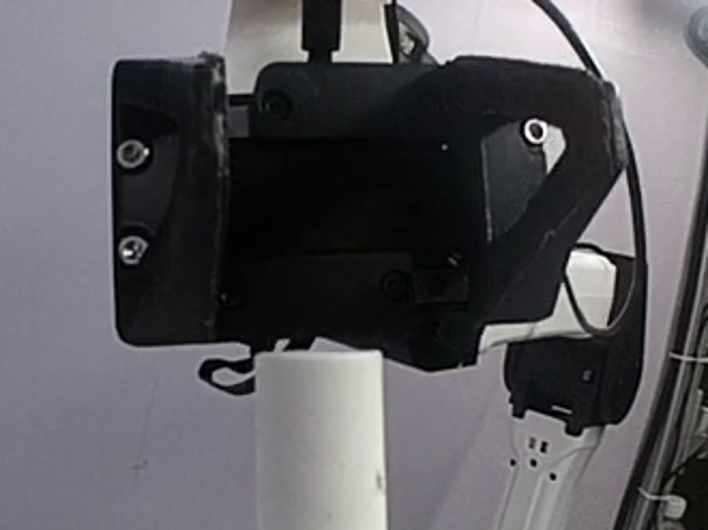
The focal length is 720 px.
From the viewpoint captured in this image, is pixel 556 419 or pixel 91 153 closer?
pixel 556 419

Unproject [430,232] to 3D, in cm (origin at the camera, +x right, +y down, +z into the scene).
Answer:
(2.0, -0.8, 18.9)

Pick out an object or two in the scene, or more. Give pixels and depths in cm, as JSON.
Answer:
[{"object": "white cap", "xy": [325, 470], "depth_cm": 7.7}]

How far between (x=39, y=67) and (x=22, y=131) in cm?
6.5

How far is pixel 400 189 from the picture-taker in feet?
0.618

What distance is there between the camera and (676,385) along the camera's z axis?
75.1 cm

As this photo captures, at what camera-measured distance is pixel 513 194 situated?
0.169 meters

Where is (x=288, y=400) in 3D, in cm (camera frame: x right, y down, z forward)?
(-0.7, 1.5, 7.8)

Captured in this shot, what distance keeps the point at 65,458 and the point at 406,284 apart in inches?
24.55

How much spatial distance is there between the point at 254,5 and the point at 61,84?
52.5 centimetres

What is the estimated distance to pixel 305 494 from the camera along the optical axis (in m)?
0.077

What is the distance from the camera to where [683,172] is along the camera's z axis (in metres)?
0.742

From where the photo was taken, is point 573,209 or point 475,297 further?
point 475,297

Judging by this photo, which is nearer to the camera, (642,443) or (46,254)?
(46,254)

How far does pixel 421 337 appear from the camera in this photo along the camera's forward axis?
18.7 centimetres

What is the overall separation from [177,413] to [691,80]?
0.658m

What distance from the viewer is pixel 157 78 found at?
14.1 centimetres

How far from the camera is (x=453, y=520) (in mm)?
767
